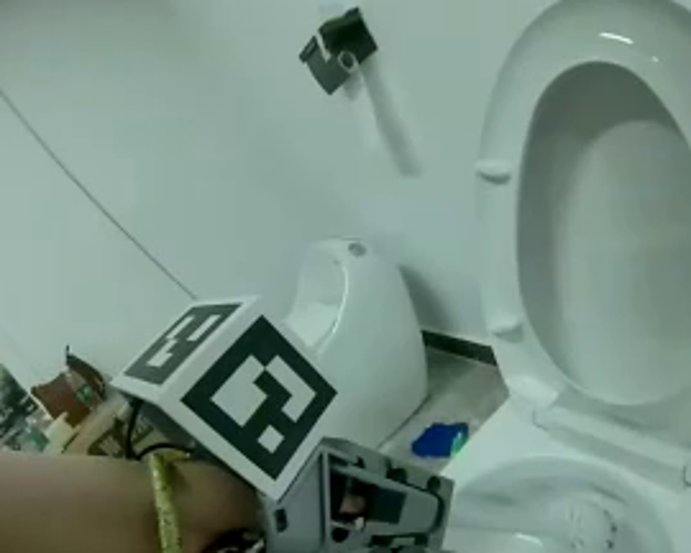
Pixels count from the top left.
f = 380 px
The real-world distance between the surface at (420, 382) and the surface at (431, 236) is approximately 0.5 m.
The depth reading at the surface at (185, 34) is 1.8 m.
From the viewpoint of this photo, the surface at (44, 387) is 1.5 m away.
